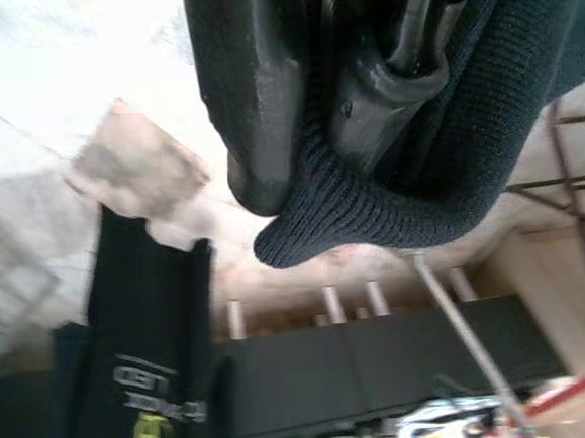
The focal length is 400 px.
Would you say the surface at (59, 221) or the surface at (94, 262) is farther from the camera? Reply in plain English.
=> Comparing the surface at (94, 262) and the surface at (59, 221), the more distant object is the surface at (59, 221).
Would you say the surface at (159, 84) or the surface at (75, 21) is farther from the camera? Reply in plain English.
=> Comparing the surface at (75, 21) and the surface at (159, 84), the more distant object is the surface at (159, 84).
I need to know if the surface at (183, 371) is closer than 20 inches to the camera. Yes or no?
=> No.
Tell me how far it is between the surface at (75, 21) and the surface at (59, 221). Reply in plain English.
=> From the surface at (75, 21) to the surface at (59, 221) it is 22 inches.
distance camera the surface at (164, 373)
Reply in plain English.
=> From where the picture was taken, the surface at (164, 373) is about 32 inches away.
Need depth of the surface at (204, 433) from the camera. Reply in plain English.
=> Looking through the camera, the surface at (204, 433) is about 31 inches away.
